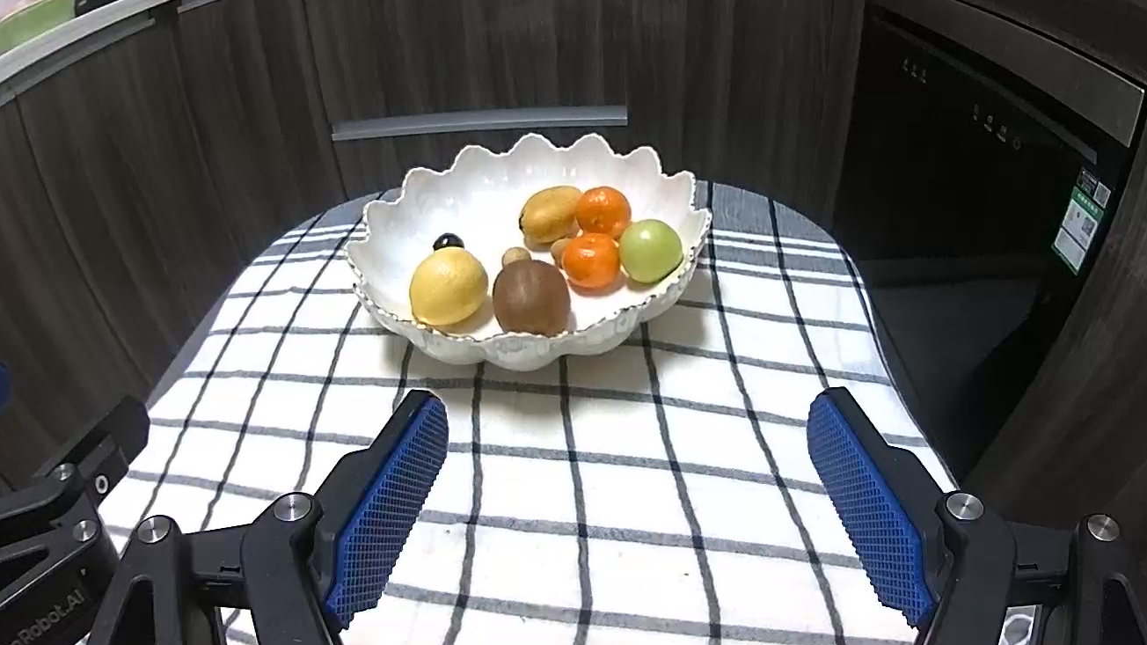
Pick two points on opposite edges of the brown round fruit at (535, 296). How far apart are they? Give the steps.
Physical size: about 5.3 cm
Edges: (493, 292), (569, 300)
Size in pixels = sqrt((569 - 493)^2 + (300 - 292)^2) = 76 px
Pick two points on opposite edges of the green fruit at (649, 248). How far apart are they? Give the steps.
Physical size: about 4.6 cm
Edges: (622, 263), (677, 235)
Size in pixels = sqrt((677 - 622)^2 + (263 - 235)^2) = 62 px
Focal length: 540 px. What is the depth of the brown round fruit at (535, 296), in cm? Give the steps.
Depth = focal length * physical size / size in pixels = 540 * 5.3 / 76 = 37.7 cm
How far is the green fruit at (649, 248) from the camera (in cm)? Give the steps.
Depth = focal length * physical size / size in pixels = 540 * 4.6 / 62 = 40.1 cm
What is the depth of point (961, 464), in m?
0.55
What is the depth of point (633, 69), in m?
0.89
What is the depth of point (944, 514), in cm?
6.8
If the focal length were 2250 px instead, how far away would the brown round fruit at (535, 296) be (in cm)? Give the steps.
Depth = focal length * physical size / size in pixels = 2250 * 5.3 / 76 = 156.9 cm
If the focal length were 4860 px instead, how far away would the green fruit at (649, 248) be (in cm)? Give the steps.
Depth = focal length * physical size / size in pixels = 4860 * 4.6 / 62 = 360.6 cm
